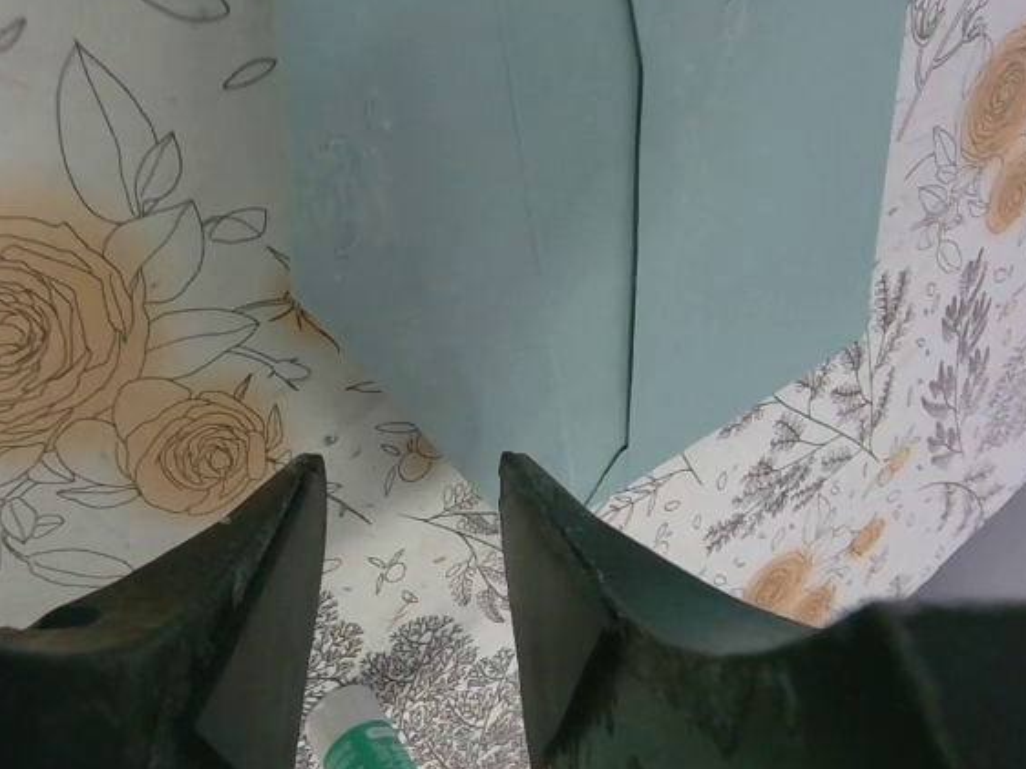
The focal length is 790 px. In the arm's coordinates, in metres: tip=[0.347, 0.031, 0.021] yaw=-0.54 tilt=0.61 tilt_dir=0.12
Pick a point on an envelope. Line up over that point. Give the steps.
Envelope: pixel (586, 97)
Going straight down, the gripper lands at: (366, 420)
Offset right in the picture ≈ 0.049 m
Offset up in the picture ≈ 0.060 m
Picture right, in the arm's axes = (cos(yaw), sin(yaw)) = (cos(-0.54), sin(-0.54)) = (0.858, -0.514)
Picture up, in the arm's axes = (-sin(yaw), cos(yaw)) = (0.514, 0.858)
Move = offset right × picture right + offset up × picture up = 0.049 × (0.858, -0.514) + 0.060 × (0.514, 0.858) = (0.073, 0.026) m
Goal = tip + move = (0.347, 0.031) + (0.073, 0.026) = (0.420, 0.057) m
Distance to move = √(0.073² + 0.026²) = 0.077 m
Lined up to begin with (within 0.02 m)? 0.077 ≥ 0.02, so no
